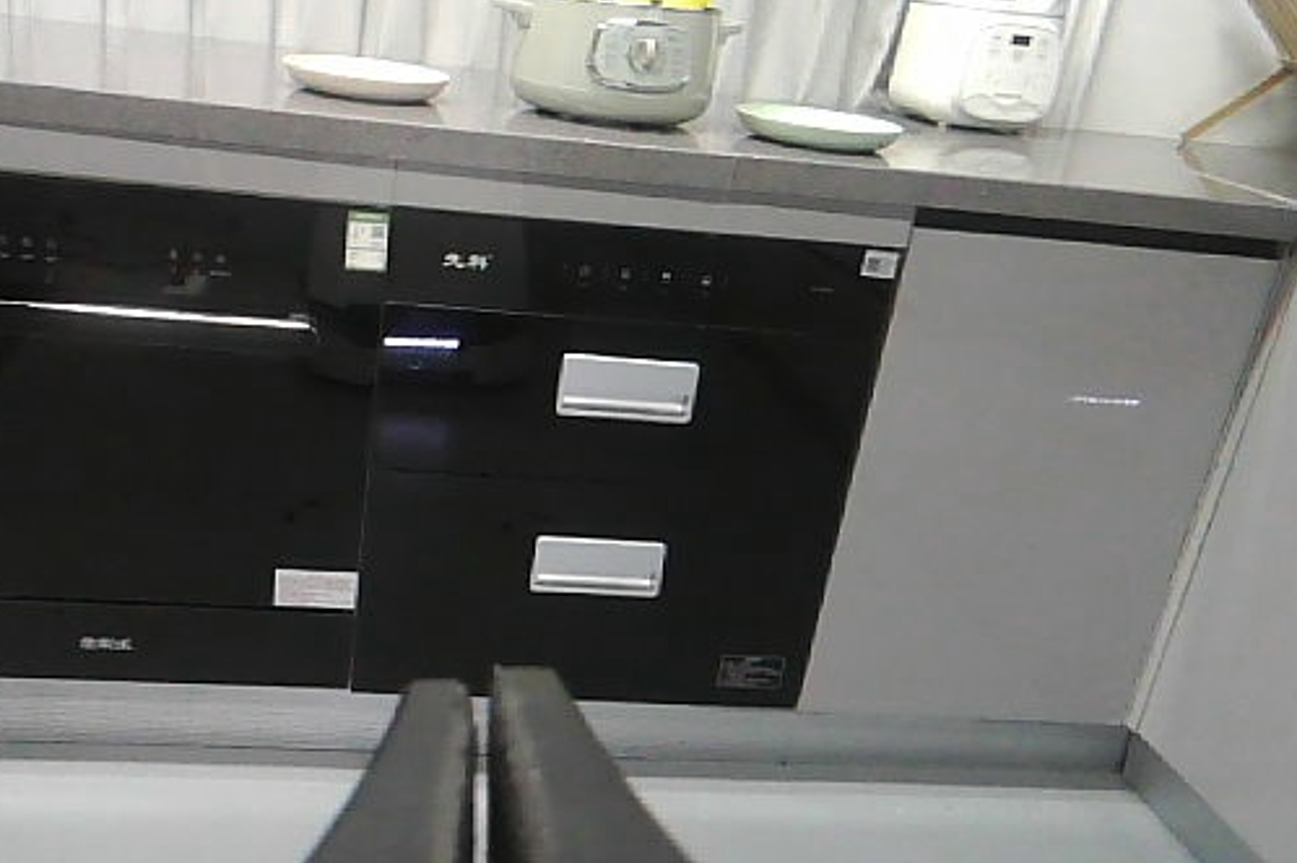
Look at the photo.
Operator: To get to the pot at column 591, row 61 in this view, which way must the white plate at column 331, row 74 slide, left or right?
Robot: right
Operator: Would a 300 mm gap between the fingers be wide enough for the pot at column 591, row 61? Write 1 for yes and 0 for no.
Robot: 1
